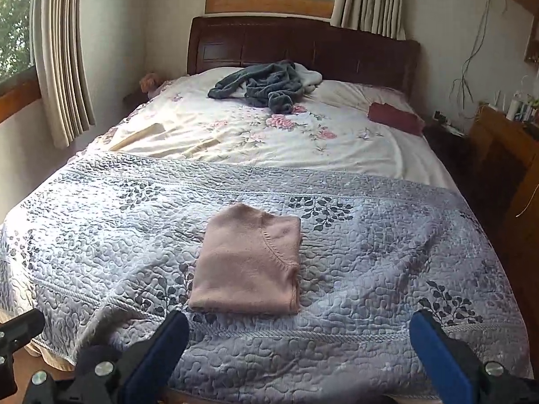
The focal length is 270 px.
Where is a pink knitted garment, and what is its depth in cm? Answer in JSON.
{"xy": [250, 261], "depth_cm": 55.3}
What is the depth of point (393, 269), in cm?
61.5
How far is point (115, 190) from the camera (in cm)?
74.6
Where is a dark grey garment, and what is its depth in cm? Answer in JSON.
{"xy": [264, 83], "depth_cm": 141.6}
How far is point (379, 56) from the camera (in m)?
1.633
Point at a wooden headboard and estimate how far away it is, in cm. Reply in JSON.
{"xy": [299, 46], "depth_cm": 164.7}
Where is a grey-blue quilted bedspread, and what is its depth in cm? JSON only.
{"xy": [386, 259], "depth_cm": 65.2}
